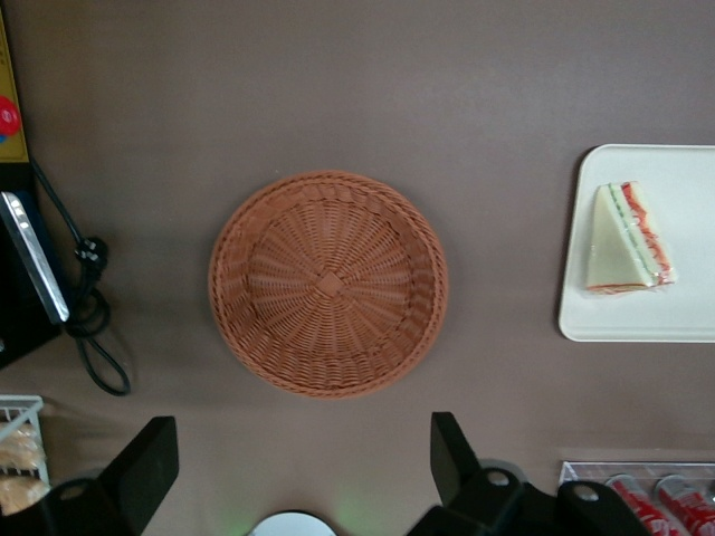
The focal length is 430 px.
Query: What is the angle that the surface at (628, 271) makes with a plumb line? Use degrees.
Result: roughly 18°
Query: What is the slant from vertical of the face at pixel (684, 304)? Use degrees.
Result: roughly 89°
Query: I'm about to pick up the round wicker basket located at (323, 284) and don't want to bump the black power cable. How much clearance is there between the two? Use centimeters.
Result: roughly 14.7 cm
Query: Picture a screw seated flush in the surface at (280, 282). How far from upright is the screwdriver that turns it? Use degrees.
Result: roughly 4°
